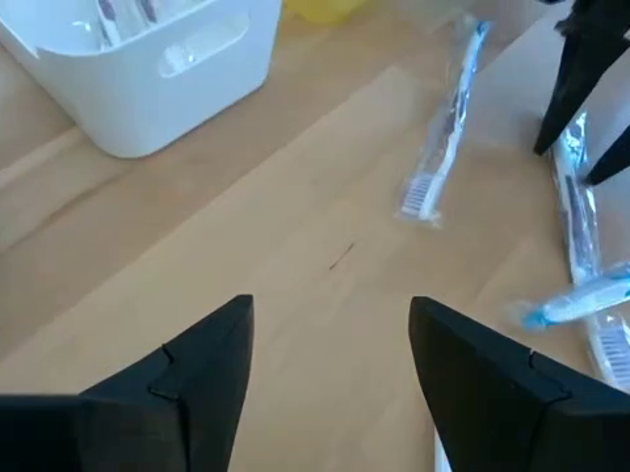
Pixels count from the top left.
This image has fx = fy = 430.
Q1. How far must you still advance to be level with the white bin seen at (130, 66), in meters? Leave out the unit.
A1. 0.105

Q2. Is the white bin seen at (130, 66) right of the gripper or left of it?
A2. left

